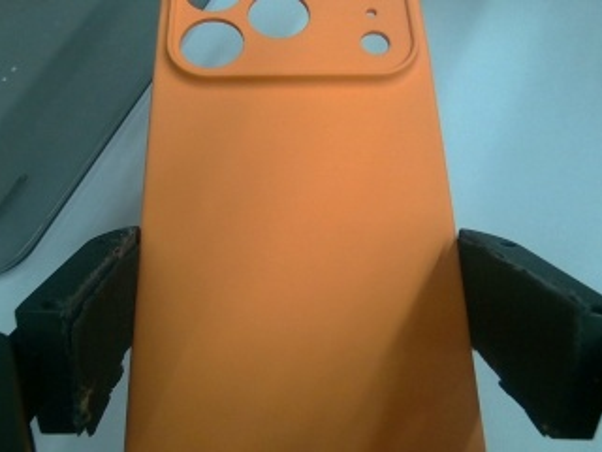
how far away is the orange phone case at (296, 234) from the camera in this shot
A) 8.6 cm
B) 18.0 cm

A) 8.6 cm

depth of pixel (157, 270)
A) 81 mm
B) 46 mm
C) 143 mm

A) 81 mm

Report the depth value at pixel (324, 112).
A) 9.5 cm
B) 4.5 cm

A) 9.5 cm

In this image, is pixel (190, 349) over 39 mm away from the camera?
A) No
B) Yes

B) Yes

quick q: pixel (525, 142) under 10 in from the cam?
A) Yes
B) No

A) Yes

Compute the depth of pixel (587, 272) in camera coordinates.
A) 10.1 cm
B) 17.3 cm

B) 17.3 cm

